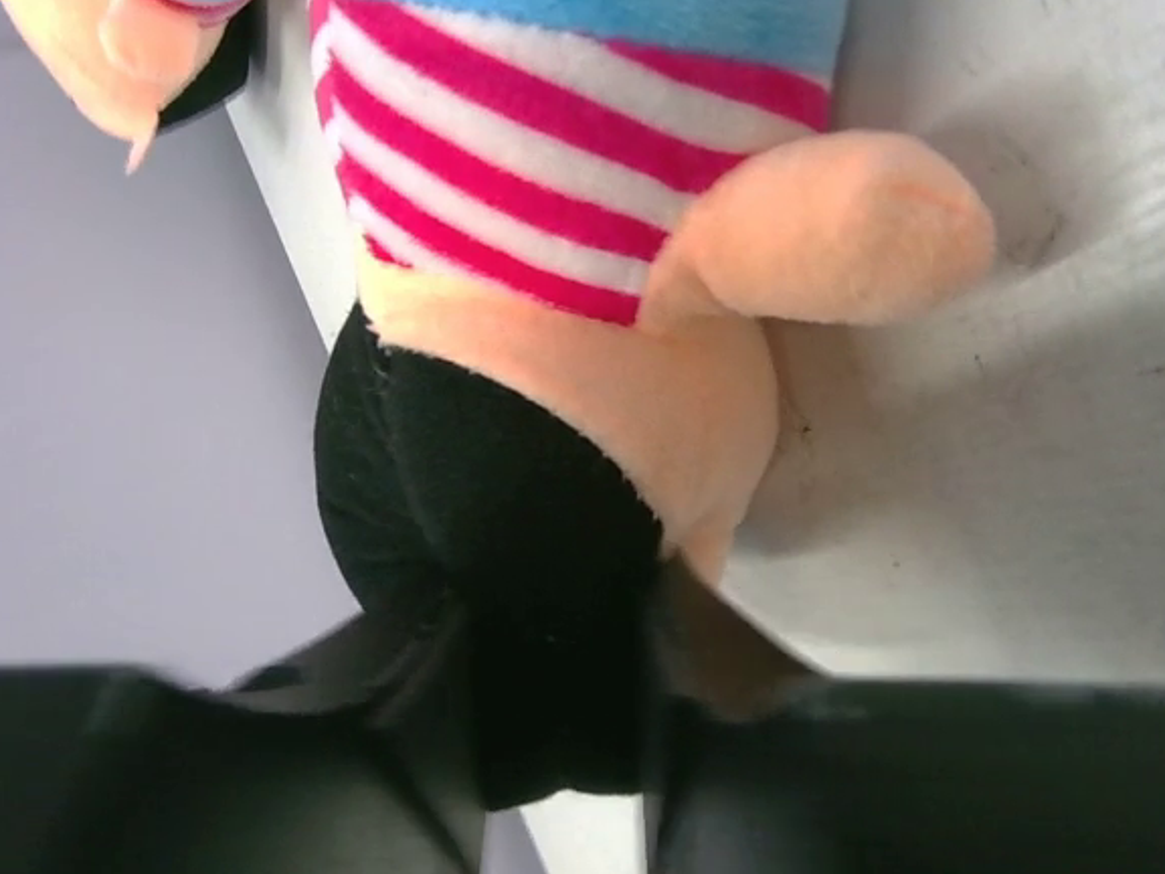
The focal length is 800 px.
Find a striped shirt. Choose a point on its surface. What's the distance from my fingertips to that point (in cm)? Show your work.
Where the fingertips would meet: at (577, 527), depth: about 14.9 cm
Striped shirt: at (530, 158), depth: about 9.9 cm
Forward = object depth - fingertip depth = 9.9 - 14.9 = -5.0 cm
Right of the fingertips: about -0.4 cm
Down from the fingertips: about -5.1 cm
Distance = sqrt(forward^2 + right^2 + down^2) = sqrt((-5.0)^2 + (-0.4)^2 + (-5.1)^2) = 7.2 cm
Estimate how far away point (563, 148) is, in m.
0.097
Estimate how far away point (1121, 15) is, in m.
0.097
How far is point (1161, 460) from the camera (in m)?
0.109
